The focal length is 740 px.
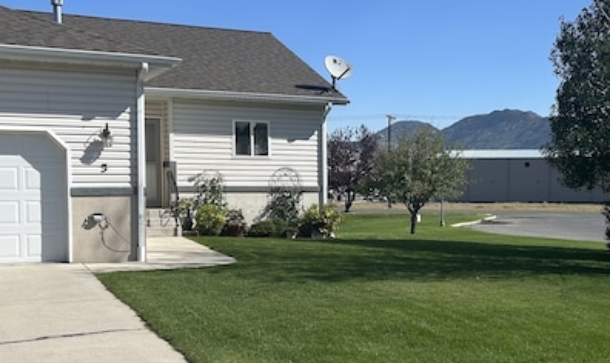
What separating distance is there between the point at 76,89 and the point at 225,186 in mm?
7510

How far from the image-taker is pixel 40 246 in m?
13.1

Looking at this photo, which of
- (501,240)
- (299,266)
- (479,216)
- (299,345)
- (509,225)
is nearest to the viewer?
(299,345)

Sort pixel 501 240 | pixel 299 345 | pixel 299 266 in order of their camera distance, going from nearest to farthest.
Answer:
1. pixel 299 345
2. pixel 299 266
3. pixel 501 240

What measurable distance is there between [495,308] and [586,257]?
8110 millimetres

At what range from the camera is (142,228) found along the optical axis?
44.9ft

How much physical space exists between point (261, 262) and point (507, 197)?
5704 centimetres

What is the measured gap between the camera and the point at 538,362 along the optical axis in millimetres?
6498

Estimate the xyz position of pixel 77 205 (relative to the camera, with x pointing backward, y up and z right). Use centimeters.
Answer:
(-1325, -41, -393)

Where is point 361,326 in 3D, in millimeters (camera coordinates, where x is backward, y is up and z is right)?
(-7888, -1558, 605)

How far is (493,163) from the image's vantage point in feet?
222

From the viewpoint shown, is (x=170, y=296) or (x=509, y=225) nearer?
(x=170, y=296)

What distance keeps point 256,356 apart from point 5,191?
7.73m

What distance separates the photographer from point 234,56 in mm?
22597

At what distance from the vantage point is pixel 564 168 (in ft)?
60.1

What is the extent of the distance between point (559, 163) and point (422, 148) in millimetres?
15196

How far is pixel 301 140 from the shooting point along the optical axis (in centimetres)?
2128

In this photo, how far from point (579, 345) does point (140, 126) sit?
29.7 feet

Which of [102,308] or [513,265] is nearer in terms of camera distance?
[102,308]

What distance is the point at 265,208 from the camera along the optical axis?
20.9 meters

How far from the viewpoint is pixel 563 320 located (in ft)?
27.4

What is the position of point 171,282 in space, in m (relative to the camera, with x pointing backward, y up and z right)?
(-11.03, -1.47, -1.94)
